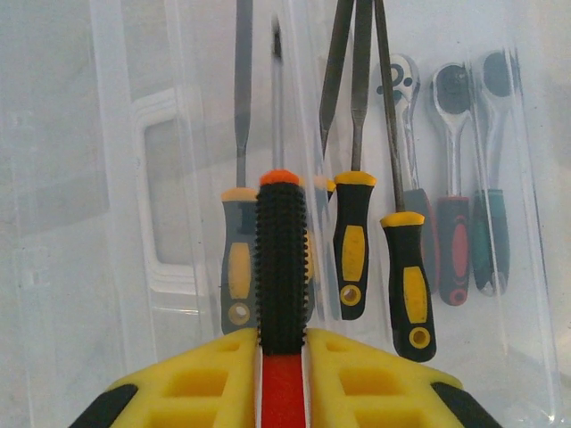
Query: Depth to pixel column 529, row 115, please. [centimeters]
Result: 22.9
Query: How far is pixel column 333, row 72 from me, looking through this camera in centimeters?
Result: 15.0
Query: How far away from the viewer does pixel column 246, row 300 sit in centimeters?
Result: 13.7
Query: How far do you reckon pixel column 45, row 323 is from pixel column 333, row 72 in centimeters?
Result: 23.2
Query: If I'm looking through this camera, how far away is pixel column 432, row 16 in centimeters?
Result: 22.7
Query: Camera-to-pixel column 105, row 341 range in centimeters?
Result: 22.5
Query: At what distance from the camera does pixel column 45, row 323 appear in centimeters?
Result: 22.5
